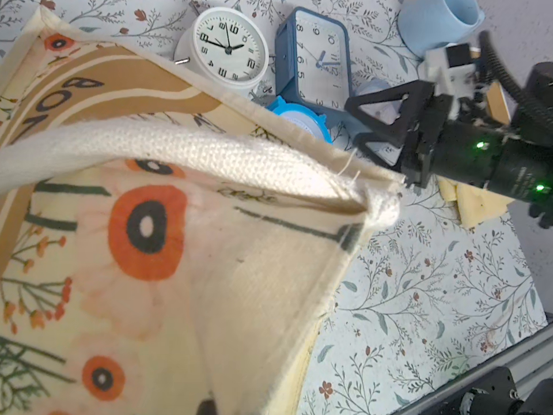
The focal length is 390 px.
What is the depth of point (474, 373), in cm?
55.6
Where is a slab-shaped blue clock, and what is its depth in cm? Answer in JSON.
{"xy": [311, 40], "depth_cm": 52.8}
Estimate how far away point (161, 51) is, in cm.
46.6
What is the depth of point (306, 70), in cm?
51.1
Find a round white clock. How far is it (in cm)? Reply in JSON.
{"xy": [222, 45], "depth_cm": 44.8}
